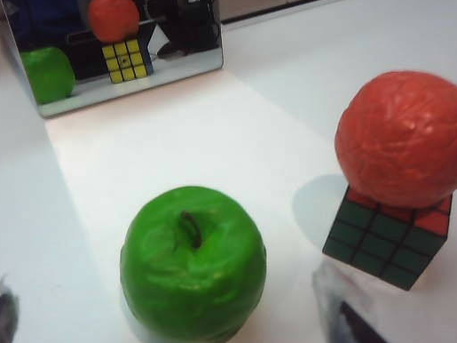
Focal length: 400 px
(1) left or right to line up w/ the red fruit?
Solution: Right.
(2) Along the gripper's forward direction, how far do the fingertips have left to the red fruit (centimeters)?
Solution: About 10.6cm.
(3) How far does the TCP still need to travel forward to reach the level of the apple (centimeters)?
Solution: About 7.7cm.
